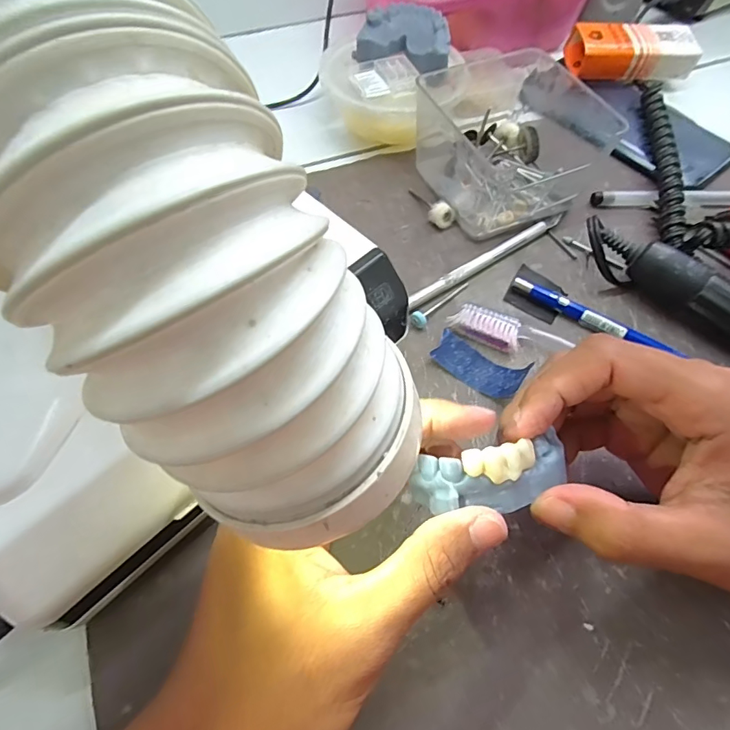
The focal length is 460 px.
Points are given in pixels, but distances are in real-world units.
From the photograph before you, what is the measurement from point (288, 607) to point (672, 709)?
6.70 inches

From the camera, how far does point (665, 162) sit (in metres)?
0.319

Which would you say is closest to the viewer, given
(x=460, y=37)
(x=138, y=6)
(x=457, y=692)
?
(x=138, y=6)

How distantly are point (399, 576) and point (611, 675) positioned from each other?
0.123 m

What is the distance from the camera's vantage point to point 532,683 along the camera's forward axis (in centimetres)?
18.9

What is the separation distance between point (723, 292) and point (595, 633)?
0.190 meters

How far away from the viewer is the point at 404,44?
33.3 centimetres

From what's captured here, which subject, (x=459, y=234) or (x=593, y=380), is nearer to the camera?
(x=593, y=380)

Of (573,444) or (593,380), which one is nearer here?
(593,380)

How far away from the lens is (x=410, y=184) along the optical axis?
12.83 inches

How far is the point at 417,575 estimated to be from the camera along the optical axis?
0.140 m

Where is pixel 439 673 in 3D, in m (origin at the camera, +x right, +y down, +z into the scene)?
(0.031, 0.127, 0.190)

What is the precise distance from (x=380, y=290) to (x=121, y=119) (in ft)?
0.506

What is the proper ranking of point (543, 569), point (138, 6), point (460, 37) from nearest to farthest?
point (138, 6) → point (543, 569) → point (460, 37)

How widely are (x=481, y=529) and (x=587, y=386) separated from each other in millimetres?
61

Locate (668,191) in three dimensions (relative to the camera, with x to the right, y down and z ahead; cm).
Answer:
(20.4, -11.7, 31.0)

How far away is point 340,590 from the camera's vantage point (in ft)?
0.454

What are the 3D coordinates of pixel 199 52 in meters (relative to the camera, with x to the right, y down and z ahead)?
(-0.026, -0.049, 0.072)

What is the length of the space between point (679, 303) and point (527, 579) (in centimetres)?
17.9

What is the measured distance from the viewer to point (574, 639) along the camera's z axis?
0.197 meters

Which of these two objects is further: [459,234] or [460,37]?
[460,37]

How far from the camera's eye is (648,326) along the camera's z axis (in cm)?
27.5

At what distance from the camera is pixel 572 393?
0.522 feet
